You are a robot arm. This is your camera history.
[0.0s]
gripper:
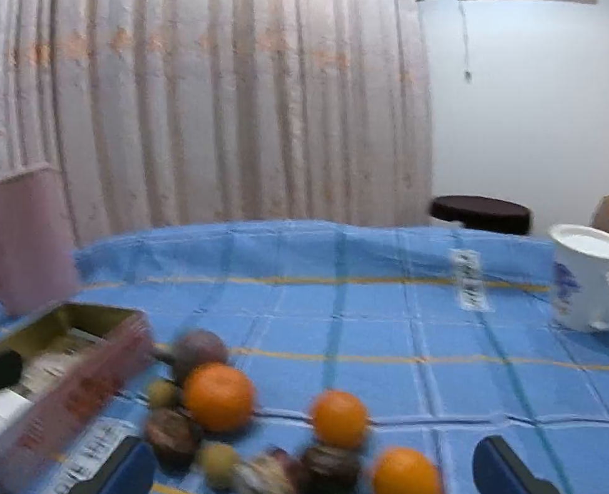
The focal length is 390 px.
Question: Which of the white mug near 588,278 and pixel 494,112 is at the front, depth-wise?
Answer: the white mug near 588,278

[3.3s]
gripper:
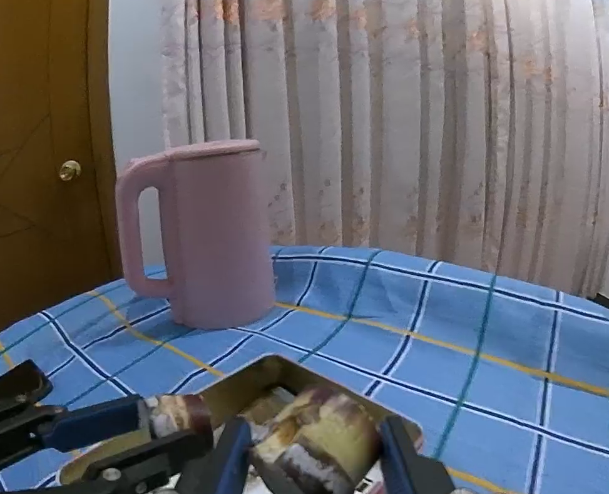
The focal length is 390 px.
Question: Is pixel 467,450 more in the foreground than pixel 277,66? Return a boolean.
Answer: true

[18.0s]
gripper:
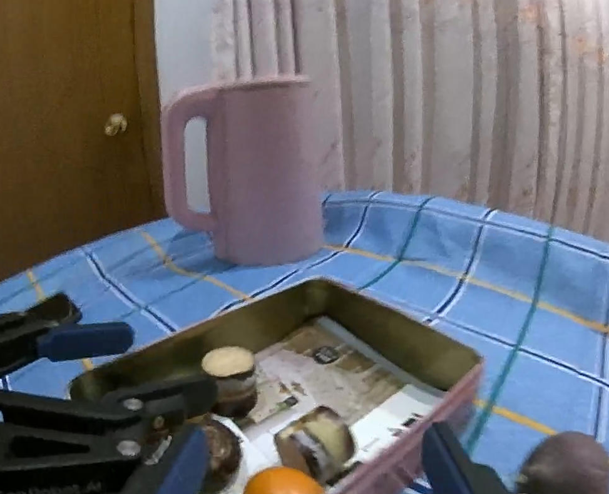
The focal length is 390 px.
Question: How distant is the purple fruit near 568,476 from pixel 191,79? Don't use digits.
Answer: forty-two inches

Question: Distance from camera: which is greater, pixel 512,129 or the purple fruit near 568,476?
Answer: pixel 512,129

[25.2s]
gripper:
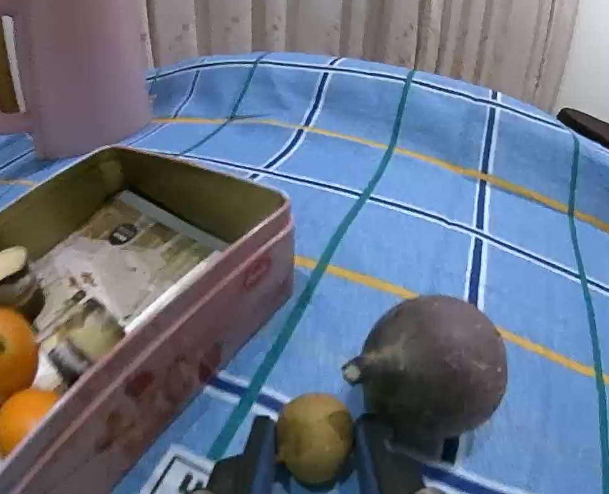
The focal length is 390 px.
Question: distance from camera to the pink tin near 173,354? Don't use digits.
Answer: five inches

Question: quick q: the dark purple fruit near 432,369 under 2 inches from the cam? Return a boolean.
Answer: false

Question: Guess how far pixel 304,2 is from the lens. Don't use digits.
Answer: forty-one inches

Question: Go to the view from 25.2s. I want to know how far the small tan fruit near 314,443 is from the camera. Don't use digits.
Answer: four inches

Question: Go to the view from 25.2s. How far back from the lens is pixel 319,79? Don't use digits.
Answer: fourteen inches

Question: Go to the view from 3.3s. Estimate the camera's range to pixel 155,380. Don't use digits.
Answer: thirteen inches

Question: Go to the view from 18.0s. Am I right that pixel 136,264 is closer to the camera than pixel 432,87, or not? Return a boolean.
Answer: true

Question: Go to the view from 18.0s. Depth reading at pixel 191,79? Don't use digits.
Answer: thirty-seven inches

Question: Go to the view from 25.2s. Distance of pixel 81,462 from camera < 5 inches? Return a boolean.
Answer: true

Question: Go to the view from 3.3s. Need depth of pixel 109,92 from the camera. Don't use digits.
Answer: thirty-seven inches

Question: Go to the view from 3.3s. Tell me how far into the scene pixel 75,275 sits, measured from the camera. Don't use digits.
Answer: thirty-nine inches

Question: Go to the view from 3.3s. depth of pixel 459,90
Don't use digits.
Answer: forty-nine inches

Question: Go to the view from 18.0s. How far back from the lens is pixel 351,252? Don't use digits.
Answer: eighteen inches

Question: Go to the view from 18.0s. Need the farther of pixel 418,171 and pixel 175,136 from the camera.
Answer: pixel 418,171

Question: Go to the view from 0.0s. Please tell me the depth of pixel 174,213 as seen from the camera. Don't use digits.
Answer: fifty-three inches

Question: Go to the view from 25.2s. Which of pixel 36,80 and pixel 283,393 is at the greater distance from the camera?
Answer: pixel 36,80

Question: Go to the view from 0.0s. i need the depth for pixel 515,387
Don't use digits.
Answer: ten inches

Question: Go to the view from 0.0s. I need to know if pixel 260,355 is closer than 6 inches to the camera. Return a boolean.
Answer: false

